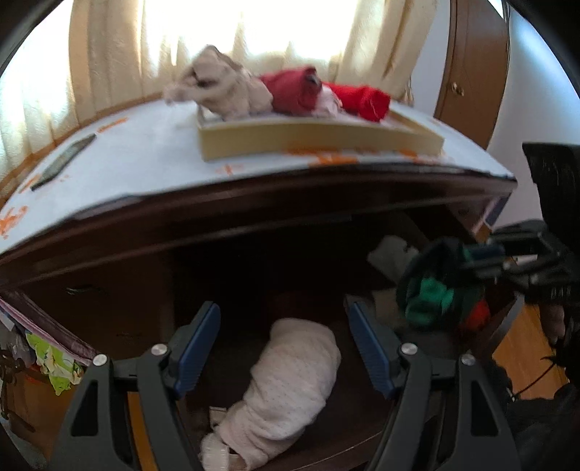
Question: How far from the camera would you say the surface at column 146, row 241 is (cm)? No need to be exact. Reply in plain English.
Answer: The surface at column 146, row 241 appears at a camera distance of 15 centimetres.

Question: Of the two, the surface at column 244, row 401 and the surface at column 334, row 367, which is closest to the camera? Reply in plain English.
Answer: Between the surface at column 244, row 401 and the surface at column 334, row 367, the lens is nearest to the surface at column 244, row 401.

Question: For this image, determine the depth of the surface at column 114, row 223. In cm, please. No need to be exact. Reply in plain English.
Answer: The camera's distance to the surface at column 114, row 223 comes out to 12 centimetres.

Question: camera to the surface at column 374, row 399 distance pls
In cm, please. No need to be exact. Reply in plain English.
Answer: The distance from the camera to the surface at column 374, row 399 is 17 centimetres.

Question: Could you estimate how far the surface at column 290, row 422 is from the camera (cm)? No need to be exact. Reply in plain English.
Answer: The estimated depth of the surface at column 290, row 422 from the camera is 12 centimetres.

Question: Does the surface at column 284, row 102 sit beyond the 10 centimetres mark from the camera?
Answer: Yes

